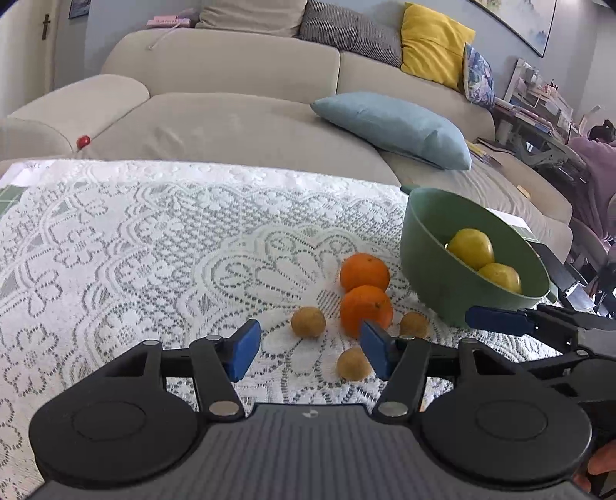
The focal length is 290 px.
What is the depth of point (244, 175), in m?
0.422
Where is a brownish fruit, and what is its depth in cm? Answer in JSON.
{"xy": [354, 367], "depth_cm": 19.5}
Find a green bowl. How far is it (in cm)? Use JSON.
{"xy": [443, 282], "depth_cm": 23.9}
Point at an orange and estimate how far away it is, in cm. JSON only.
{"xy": [366, 301], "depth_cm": 22.5}
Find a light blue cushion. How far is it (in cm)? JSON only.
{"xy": [400, 127], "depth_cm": 65.5}
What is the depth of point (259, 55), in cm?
91.5
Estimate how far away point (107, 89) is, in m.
0.615
